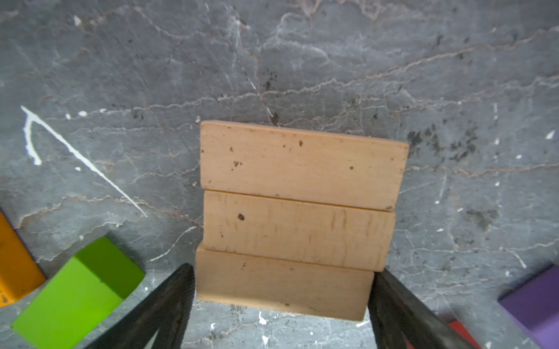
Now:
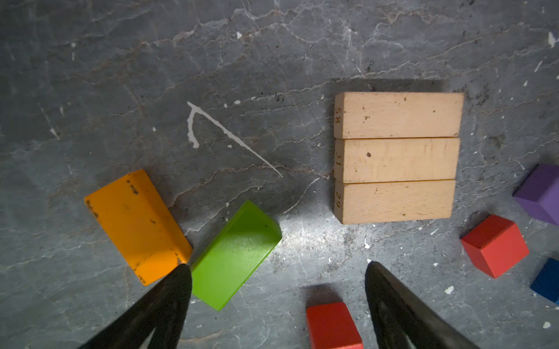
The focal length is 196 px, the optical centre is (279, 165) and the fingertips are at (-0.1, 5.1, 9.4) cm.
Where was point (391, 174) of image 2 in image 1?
[277, 250]
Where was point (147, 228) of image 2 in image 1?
out of view
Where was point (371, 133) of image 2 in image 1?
[245, 187]
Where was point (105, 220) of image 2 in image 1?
out of view
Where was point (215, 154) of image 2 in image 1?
[61, 176]
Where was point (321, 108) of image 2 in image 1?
[196, 135]
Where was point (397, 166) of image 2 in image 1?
[286, 240]
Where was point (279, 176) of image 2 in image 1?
[142, 216]
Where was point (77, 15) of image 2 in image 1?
out of view
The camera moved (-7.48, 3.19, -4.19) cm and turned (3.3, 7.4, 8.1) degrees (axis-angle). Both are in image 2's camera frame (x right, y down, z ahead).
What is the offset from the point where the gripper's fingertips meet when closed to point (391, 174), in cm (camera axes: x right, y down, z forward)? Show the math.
In image 1: (277, 250)
Lens distortion: small
Without the rotation = (277, 250) rotated by (-3.3, -7.4, -8.1) degrees = (264, 266)
Parallax in x = 264 - 391 = -127 px
Pixels from centre = 264 - 279 = -15 px
Depth = (focal length * move right - pixels from centre * move ahead) / parallax = (196 * (-7.48) - (-15) * (-4.19)) / (-127) = (-1466.08 - 62.85) / (-127) = -1528.93 / (-127) = 12.0 cm
Right of the camera = (x - centre x) * depth / focal length = (391 - 279) * 12.0 / 196 = 6.9 cm
Down from the camera = (y - centre y) * depth / focal length = (174 - 165) * 12.0 / 196 = 0.6 cm
From the fingertips = (right, down, depth) - fingertips = (6.9, 0.6, 12.0) - (-0.1, 5.1, 9.4) = (7.0, -4.5, 2.6) cm
Is that point where the fingertips would close? no
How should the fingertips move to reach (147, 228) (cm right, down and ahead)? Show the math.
In image 1: out of view, so can't triangulate
Depth ~ 11.0 cm
Right of the camera ~ -7.4 cm
Down from the camera ~ 3.3 cm
From the fingertips = (right, down, depth) - fingertips = (-7.4, 3.3, 11.0) - (-0.1, 5.1, 9.4) = (-7.3, -1.8, 1.6) cm
Is that point where the fingertips would close? no
